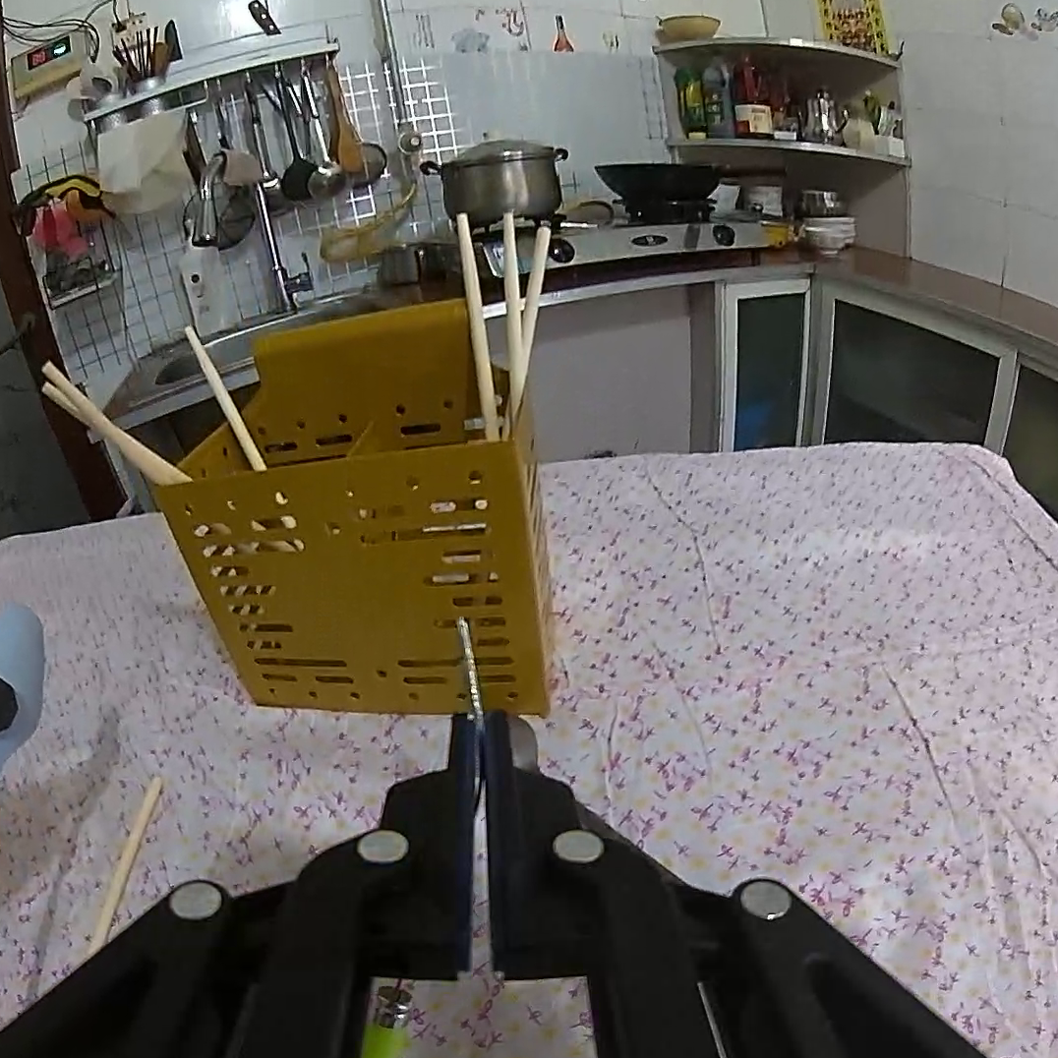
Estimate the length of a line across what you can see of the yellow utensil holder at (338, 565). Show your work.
Actual size ≈ 18.2 cm
Opposite edges: (329, 323), (372, 711)
Size in pixels = √((372 - 329)² + (711 - 323)²) = 390 px
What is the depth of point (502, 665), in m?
0.25
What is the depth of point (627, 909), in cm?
6.5
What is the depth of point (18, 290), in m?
1.06
